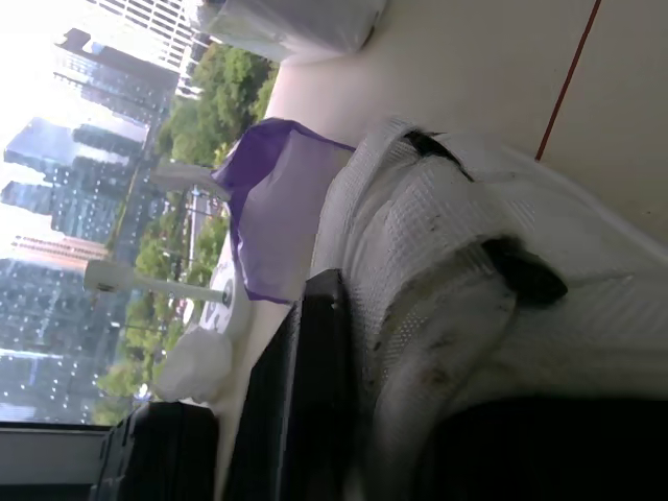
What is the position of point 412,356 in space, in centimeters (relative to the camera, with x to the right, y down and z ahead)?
(1.1, 1.5, 5.8)

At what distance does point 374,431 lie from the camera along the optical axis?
0.201 ft

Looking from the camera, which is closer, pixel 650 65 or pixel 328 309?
pixel 328 309

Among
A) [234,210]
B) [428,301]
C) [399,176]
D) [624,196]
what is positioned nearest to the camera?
[428,301]

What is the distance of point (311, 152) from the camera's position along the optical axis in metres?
0.249

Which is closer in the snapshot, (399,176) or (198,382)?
(399,176)

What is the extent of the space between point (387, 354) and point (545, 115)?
13.3 cm

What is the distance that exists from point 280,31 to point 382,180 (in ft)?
0.843

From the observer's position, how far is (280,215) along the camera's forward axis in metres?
0.252

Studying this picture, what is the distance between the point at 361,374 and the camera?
2.52 inches

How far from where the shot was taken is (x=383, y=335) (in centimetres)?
6.2

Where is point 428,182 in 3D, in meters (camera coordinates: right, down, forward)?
(0.016, -0.012, 0.071)

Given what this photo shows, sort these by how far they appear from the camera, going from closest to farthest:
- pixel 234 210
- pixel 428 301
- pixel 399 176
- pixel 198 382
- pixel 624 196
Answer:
pixel 428 301, pixel 399 176, pixel 624 196, pixel 234 210, pixel 198 382

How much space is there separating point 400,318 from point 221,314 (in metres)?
0.424

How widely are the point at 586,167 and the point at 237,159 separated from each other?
0.210 meters

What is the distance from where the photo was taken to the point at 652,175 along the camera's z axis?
0.112 meters

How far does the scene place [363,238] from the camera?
88 millimetres

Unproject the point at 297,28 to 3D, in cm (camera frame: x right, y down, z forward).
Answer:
(-2.6, -15.1, 28.0)

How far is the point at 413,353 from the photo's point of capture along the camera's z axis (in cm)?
5.8

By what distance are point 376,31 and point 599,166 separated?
0.239 metres

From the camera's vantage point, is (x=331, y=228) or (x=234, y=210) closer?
(x=331, y=228)

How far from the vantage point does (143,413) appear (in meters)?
0.396
